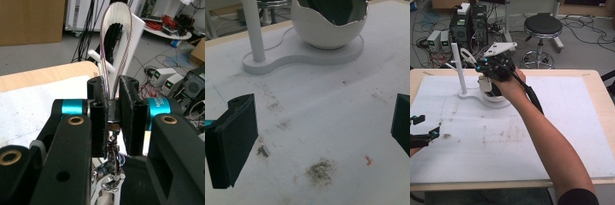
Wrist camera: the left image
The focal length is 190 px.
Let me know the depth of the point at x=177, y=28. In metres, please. 2.633 m
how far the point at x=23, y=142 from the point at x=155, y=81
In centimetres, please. 151.5 cm
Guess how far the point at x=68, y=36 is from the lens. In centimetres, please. 212.4 cm
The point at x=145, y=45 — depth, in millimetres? 2403 mm
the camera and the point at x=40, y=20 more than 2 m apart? No
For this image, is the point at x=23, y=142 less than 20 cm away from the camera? No
